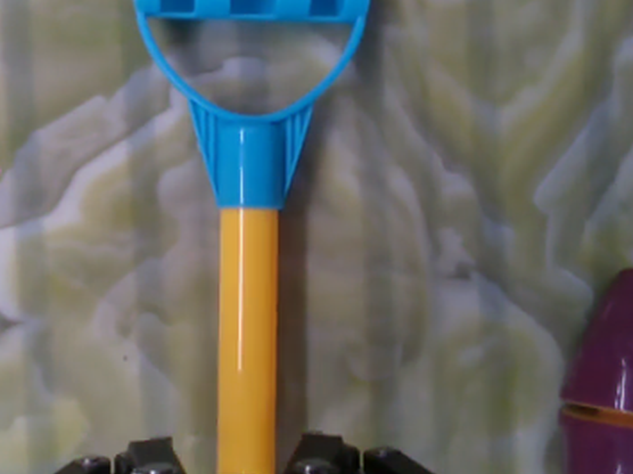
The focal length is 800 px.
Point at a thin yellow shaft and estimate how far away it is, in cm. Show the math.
Position in the image: (245, 298)
Opposite edges: (218, 342), (277, 343)
Size in pixels = √((277 − 218)² + (343 − 342)²) = 59 px
True size ≈ 1.9 cm
Distance = focal length × true size / size in pixels = 800 × 1.9 / 59 = 25.8 cm
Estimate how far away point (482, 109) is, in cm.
28.2
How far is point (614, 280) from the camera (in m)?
0.277
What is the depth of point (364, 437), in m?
0.283
